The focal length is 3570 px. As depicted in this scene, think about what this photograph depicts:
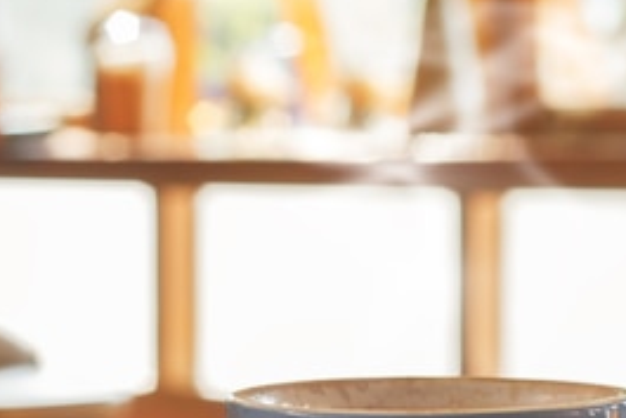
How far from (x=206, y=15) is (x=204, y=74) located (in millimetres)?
112

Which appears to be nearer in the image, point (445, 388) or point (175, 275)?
point (445, 388)

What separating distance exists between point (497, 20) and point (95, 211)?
1099 millimetres

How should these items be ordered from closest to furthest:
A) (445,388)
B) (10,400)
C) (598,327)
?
1. (445,388)
2. (10,400)
3. (598,327)

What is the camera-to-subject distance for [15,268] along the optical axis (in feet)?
22.5

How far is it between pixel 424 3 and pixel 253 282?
0.66 m

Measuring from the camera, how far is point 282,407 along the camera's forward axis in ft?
3.64

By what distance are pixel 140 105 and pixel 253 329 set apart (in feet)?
1.65

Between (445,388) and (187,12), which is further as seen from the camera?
(187,12)

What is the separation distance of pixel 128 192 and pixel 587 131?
115cm

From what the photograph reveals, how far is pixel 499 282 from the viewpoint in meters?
5.94

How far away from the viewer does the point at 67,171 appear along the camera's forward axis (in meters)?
5.46

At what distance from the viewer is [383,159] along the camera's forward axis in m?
5.30

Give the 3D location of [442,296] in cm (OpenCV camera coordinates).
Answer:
(22, 15, 603)

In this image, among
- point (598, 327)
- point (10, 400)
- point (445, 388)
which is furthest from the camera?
point (598, 327)

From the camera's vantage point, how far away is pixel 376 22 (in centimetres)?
612

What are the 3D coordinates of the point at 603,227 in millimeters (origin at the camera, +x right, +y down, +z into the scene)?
(465, 30, 5734)

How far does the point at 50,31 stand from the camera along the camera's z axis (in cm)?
687

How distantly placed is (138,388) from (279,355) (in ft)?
1.10

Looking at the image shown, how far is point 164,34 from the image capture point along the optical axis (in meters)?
6.46

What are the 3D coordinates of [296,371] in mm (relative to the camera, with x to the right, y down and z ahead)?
(-29, 288, 6324)

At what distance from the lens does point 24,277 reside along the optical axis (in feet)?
22.4

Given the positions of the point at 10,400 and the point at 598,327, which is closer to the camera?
the point at 10,400
